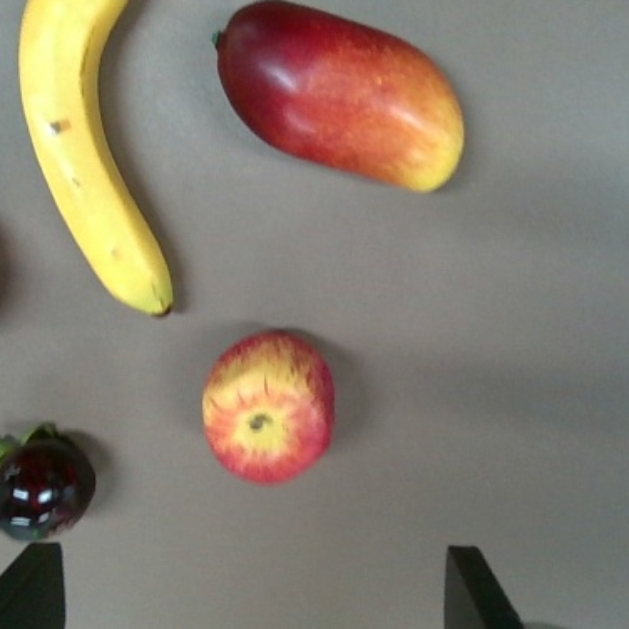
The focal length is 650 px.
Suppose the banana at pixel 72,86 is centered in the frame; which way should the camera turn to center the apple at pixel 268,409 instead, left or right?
right
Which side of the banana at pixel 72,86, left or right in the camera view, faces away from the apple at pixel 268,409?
left
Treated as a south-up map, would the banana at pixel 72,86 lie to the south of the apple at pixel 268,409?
yes
